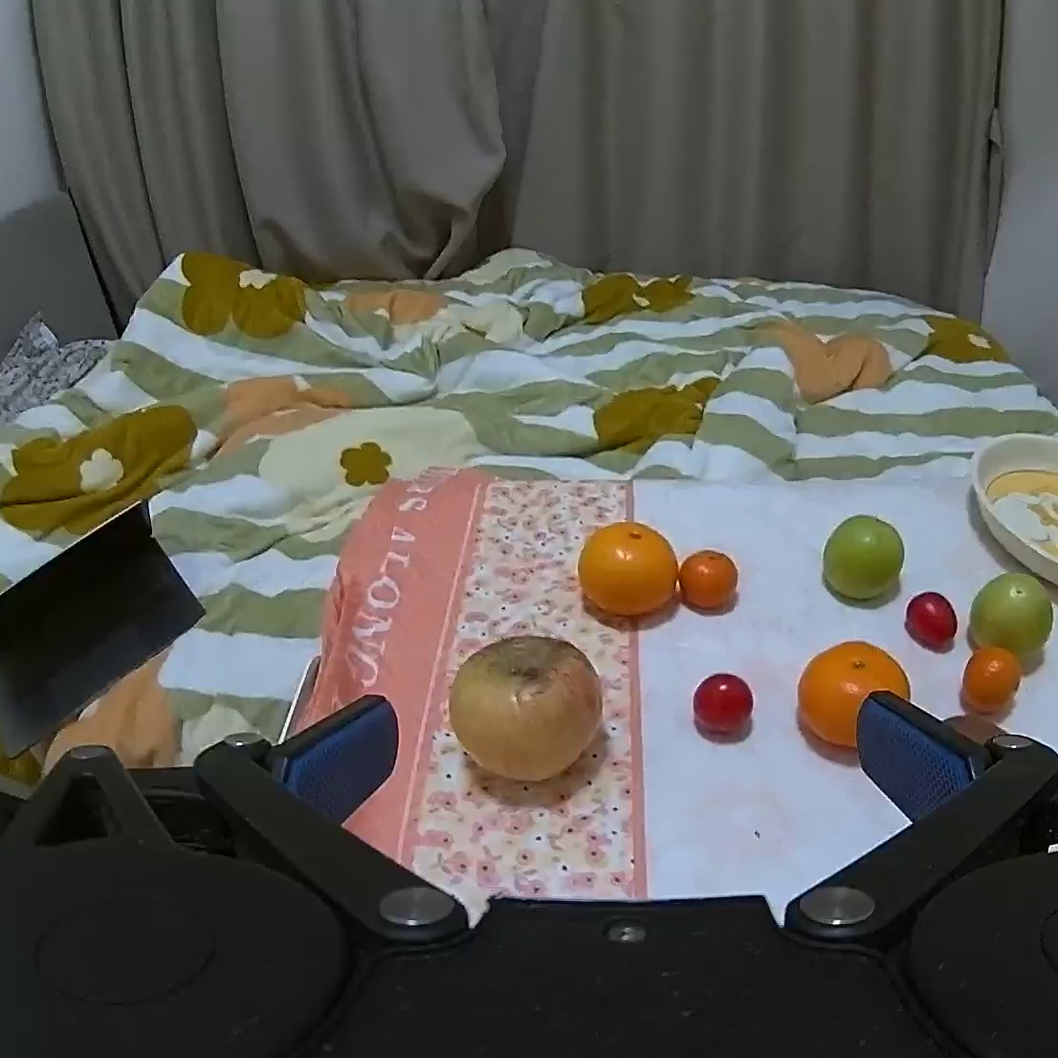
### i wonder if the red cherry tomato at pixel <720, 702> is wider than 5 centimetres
No.

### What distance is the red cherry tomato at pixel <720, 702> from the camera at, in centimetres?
Maybe 35.2 centimetres.

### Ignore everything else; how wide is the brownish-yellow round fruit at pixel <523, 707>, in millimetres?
70 millimetres wide.

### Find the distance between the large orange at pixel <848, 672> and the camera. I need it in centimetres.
Roughly 34.3 centimetres from the viewpoint.

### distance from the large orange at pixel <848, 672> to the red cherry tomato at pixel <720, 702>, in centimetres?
Close to 6.6 centimetres.

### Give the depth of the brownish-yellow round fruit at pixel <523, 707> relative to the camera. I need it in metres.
About 0.305 metres.

